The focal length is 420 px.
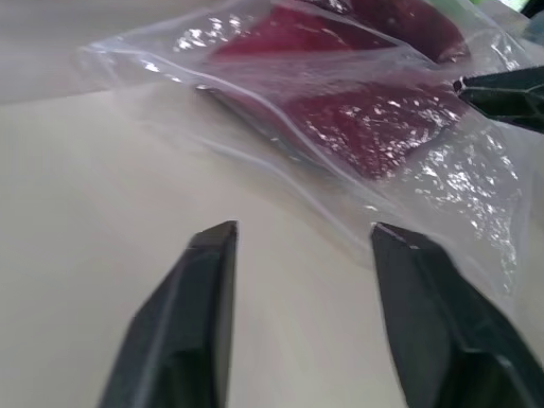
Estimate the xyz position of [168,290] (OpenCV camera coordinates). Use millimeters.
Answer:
(-17, 14, 69)

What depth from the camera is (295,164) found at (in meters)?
0.223

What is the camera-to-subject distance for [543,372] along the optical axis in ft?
0.208

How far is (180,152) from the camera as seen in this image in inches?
8.51

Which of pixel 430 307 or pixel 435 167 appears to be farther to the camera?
pixel 435 167

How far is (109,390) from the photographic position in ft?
0.202

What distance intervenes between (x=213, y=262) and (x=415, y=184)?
18.3 cm

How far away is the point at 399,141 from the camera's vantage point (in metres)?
0.239

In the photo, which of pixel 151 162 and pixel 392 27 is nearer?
pixel 151 162

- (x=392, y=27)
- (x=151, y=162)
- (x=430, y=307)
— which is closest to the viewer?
(x=430, y=307)

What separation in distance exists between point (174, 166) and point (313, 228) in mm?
75

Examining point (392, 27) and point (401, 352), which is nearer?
point (401, 352)

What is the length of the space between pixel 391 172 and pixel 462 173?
5.0 centimetres

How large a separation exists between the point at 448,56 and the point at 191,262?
12.49 inches

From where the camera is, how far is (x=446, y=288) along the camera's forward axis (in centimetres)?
6.9

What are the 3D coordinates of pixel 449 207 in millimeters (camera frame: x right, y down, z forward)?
(98, 2, 231)

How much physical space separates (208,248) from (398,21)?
0.309 metres

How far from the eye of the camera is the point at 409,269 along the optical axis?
77mm

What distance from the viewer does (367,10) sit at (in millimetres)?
320

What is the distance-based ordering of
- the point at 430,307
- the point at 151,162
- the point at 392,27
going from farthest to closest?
the point at 392,27, the point at 151,162, the point at 430,307

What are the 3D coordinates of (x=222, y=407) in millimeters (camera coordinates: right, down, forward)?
(-8, 34, 68)

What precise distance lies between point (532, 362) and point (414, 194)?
172 mm

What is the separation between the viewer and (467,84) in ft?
0.526
